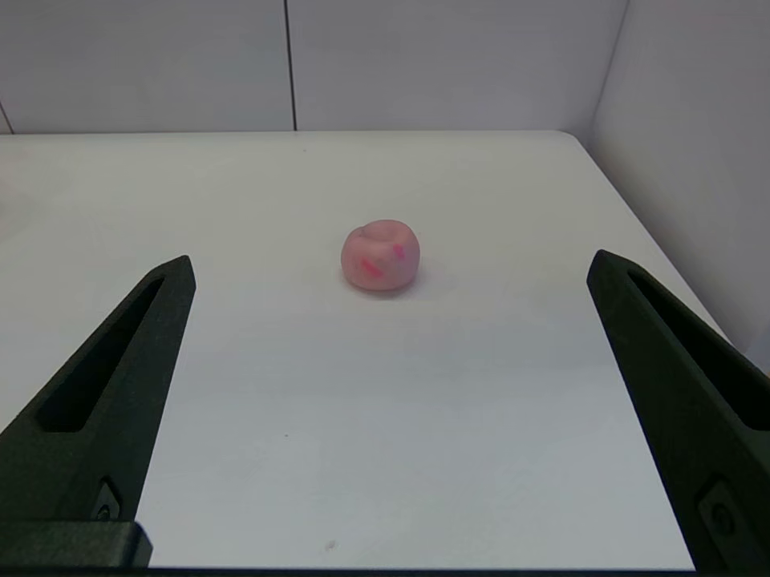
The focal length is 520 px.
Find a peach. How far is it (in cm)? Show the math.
Location: (380, 255)
Edges: (341, 257), (419, 257)
Size in pixels = 419 - 341 = 78 px
Real size ≈ 6.1 cm
Depth = focal length × real size / size in pixels = 520 × 6.1 / 78 = 40.7 cm
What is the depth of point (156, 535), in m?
0.271
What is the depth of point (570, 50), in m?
0.600
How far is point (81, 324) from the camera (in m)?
0.398
